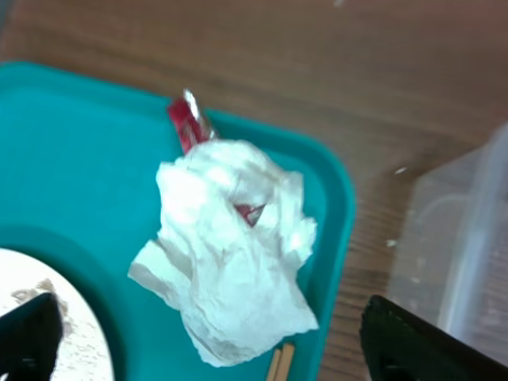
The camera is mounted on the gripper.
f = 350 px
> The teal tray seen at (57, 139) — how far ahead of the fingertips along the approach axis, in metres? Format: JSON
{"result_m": 0.186}
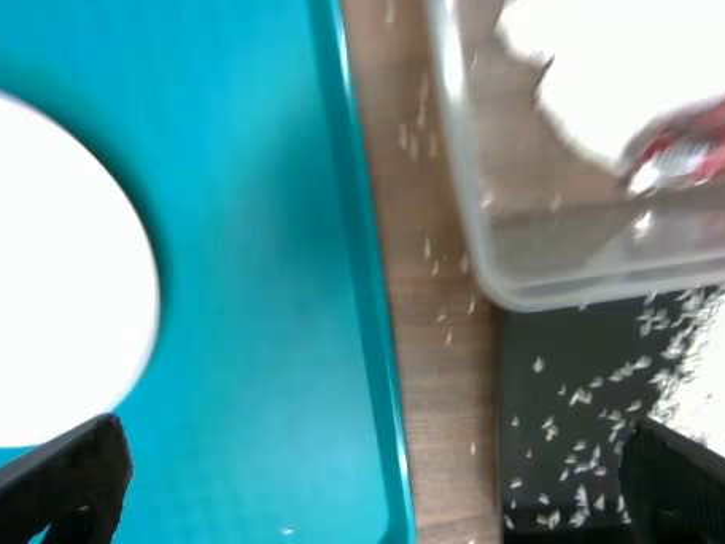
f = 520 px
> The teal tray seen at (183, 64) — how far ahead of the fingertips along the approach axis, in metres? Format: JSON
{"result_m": 0.204}
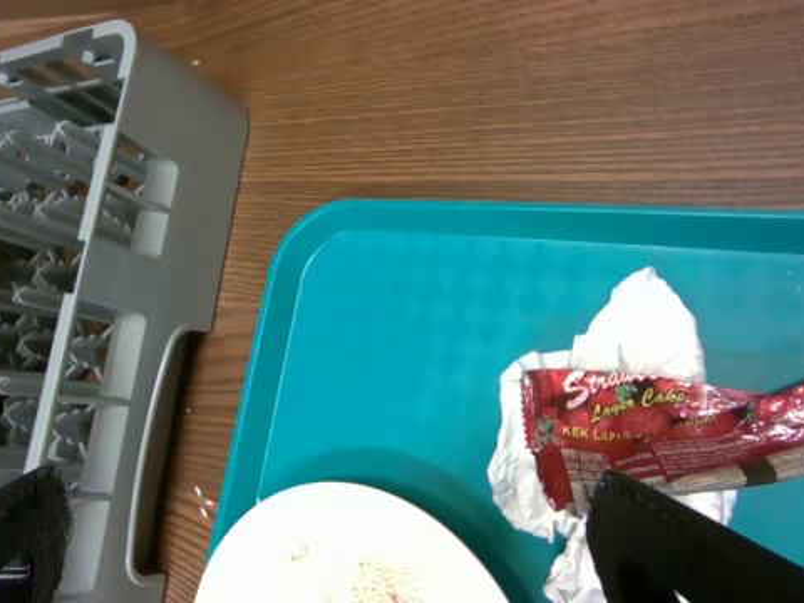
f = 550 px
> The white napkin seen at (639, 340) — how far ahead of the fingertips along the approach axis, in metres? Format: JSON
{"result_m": 0.127}
